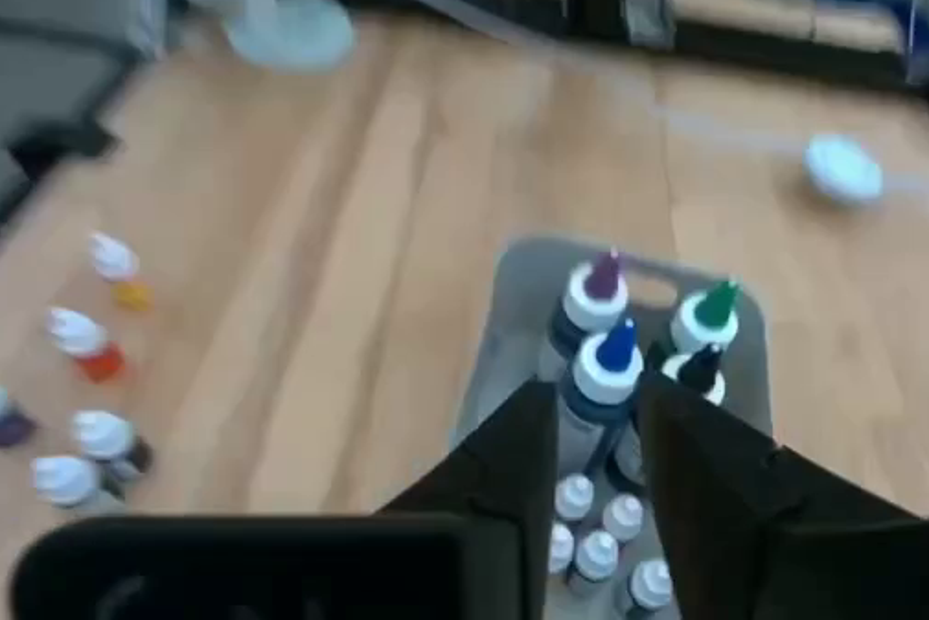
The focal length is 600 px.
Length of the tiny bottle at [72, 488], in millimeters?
around 40 millimeters
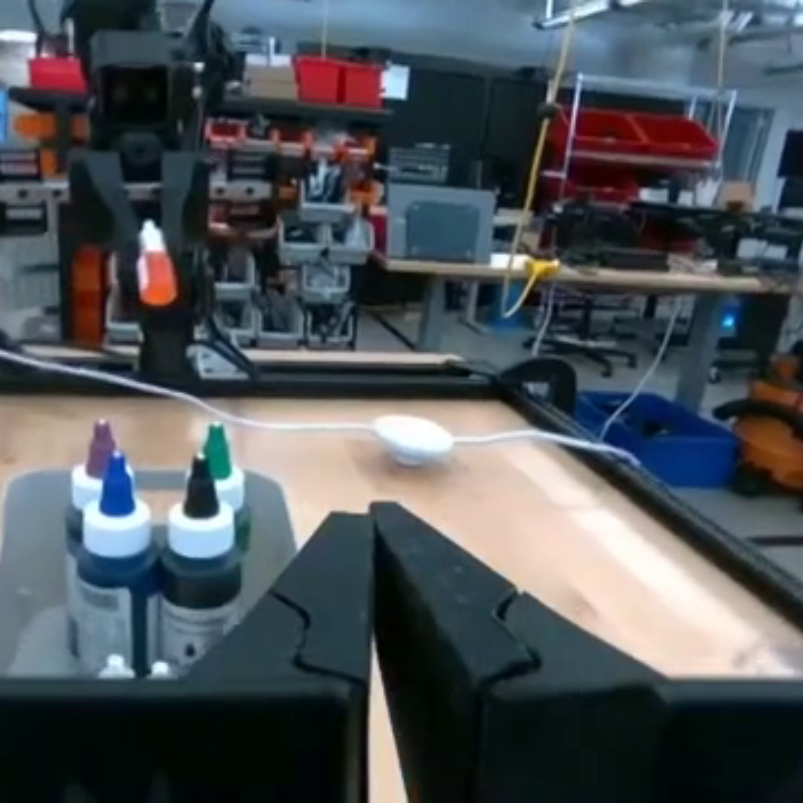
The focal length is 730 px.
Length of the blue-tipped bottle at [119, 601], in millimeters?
around 84 millimeters
